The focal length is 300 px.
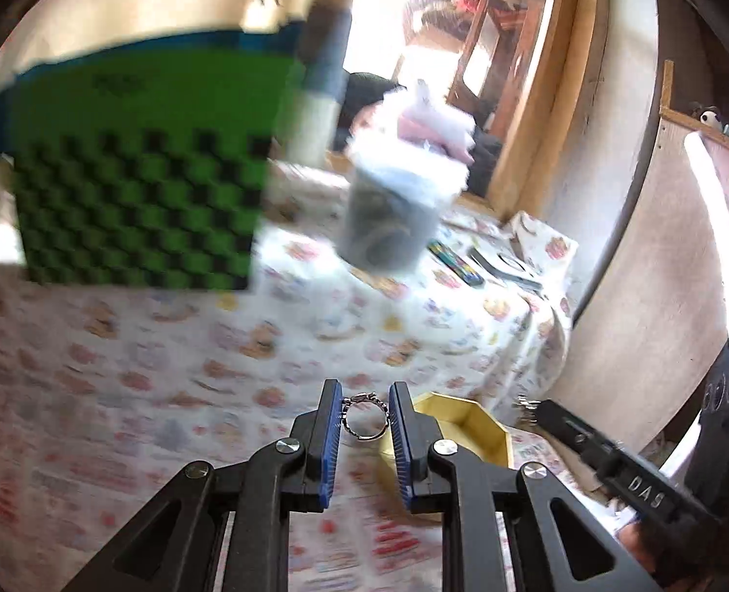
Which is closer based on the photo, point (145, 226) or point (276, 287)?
point (145, 226)

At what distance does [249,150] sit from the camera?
0.121 metres

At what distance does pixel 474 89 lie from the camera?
785 mm

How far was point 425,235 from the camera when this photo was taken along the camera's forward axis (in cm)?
23.5

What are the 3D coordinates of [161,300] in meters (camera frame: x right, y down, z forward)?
(-0.138, 0.001, 0.170)

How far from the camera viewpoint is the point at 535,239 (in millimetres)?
361

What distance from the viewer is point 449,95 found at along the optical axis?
2.519 ft

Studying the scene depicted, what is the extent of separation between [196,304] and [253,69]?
0.150 m

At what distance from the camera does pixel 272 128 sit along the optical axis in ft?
0.389

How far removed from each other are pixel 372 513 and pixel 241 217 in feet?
0.773

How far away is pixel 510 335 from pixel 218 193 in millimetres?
324

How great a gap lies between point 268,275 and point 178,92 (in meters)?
0.130

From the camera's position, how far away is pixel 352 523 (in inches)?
7.31

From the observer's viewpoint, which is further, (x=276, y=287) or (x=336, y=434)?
(x=276, y=287)

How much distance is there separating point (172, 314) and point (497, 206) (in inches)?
17.10

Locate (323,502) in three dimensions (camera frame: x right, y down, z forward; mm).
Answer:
(-11, 54, 64)

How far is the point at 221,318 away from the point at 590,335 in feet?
1.399

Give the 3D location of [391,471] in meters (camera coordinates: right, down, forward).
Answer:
(0.022, 0.140, 0.210)

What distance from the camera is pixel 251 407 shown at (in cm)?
25.2

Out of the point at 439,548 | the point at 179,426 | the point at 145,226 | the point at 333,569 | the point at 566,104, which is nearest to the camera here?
the point at 145,226

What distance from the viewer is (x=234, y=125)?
112mm

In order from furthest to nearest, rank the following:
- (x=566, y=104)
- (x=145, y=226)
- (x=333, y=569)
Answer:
(x=566, y=104), (x=333, y=569), (x=145, y=226)

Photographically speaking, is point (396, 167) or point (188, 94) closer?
point (188, 94)
